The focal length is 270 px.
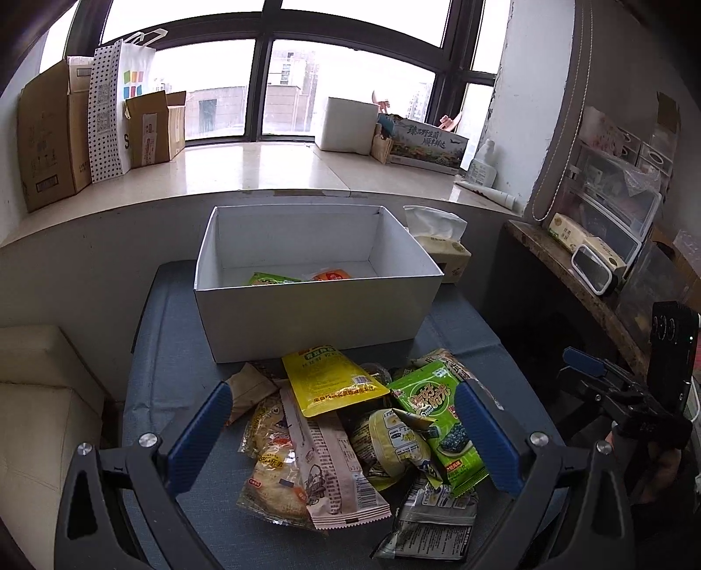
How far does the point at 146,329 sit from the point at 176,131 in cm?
63.3

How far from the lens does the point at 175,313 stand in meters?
0.351

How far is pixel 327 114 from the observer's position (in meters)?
0.654

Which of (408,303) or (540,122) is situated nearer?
(408,303)

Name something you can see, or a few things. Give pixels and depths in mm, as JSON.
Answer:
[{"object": "blue table", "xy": [170, 333], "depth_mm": 324}]

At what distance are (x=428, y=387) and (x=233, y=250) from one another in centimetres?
36.4

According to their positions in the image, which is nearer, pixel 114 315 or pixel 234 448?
pixel 234 448

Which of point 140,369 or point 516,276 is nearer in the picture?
point 140,369

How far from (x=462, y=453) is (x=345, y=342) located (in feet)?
0.659

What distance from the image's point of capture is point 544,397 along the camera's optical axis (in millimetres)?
926

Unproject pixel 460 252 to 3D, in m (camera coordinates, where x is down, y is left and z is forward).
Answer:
(-0.099, -0.219, 0.476)

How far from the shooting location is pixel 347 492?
0.175m

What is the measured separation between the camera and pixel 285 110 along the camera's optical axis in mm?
766

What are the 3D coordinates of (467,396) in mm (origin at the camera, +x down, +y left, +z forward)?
(37, -49, 97)

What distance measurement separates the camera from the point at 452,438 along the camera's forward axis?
0.730ft

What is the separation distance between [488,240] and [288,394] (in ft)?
2.199

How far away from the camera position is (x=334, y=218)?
1.452 feet

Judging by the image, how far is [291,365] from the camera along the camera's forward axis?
0.297 meters
